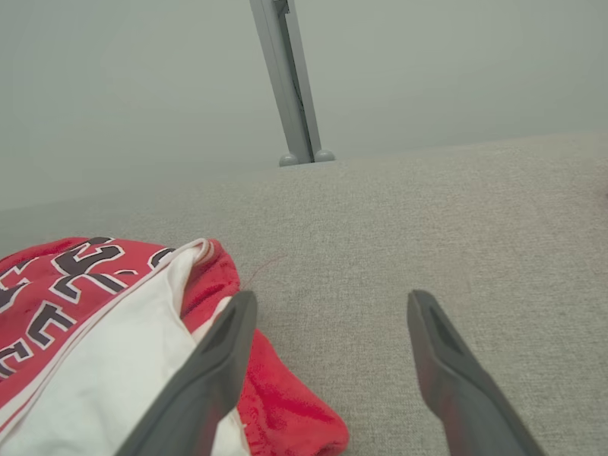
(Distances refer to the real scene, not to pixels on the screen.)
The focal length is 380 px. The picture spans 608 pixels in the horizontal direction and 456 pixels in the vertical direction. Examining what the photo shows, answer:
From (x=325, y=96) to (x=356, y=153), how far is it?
0.386ft

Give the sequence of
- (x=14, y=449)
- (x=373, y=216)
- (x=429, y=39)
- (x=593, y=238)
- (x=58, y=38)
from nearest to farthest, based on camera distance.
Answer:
(x=14, y=449), (x=593, y=238), (x=373, y=216), (x=429, y=39), (x=58, y=38)

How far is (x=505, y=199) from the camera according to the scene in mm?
285

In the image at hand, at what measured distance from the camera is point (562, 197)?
0.273 metres

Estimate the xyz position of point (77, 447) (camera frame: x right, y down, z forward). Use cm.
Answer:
(-9.3, 8.9, 14.6)

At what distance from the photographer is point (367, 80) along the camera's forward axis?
0.652 m

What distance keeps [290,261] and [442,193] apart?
14.1 cm

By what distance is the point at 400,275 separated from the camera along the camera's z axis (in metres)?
0.235

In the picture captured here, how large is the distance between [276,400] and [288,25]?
624 millimetres

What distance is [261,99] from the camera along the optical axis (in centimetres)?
70.4

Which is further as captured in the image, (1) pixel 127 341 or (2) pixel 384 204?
(2) pixel 384 204

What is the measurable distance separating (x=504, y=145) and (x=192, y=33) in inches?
21.00

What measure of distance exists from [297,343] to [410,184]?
19.1 cm

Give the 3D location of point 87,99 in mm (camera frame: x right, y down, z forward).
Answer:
(-409, -240, 747)

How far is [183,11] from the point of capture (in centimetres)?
64.1

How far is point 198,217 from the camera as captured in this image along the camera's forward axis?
1.148ft

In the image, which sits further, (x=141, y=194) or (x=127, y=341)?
(x=141, y=194)

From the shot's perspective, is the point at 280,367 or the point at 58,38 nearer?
the point at 280,367

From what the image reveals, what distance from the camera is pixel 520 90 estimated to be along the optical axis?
0.621m

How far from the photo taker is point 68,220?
1.368 feet

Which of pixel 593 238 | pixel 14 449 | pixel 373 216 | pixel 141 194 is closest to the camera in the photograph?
pixel 14 449

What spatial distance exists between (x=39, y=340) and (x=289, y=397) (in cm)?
15.2

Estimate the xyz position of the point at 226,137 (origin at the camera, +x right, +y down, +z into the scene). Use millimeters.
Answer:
(-151, -173, 756)
